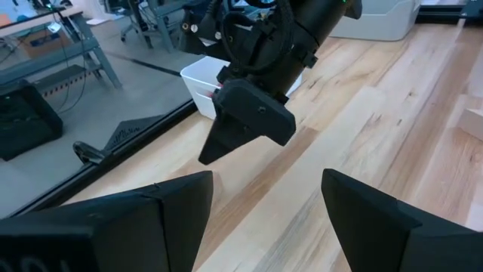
* **distance from fingertips to the small pale wood block seen at x=470, y=123:** 13.2 inches.
